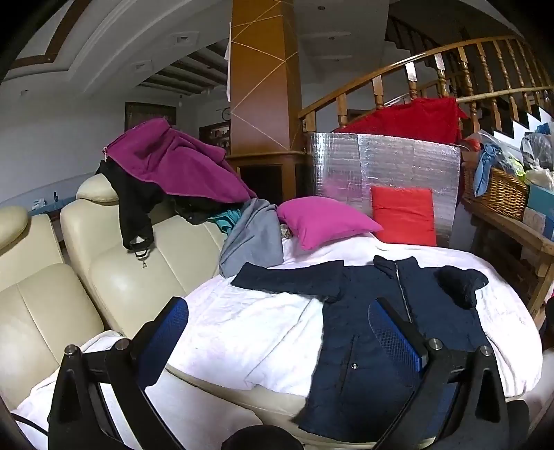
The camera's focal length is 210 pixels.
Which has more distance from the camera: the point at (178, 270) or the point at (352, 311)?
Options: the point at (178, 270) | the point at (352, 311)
the point at (178, 270)
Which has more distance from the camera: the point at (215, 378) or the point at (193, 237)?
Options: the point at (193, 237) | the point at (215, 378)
the point at (193, 237)
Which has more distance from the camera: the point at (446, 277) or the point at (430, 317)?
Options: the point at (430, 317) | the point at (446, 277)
the point at (446, 277)
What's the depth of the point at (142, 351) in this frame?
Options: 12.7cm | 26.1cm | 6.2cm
6.2cm
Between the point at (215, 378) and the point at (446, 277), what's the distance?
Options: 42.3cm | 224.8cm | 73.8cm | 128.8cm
73.8cm
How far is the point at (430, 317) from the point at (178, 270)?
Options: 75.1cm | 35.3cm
75.1cm
